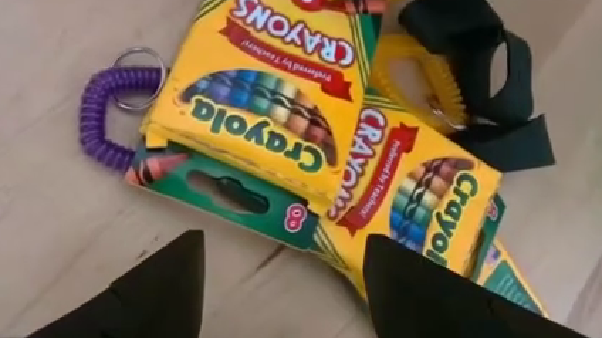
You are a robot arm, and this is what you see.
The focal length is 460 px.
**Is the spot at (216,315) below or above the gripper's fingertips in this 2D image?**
below

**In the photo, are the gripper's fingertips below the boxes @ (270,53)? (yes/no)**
yes

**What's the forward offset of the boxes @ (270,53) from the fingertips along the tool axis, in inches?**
~3.2 inches

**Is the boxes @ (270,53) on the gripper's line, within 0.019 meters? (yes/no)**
no

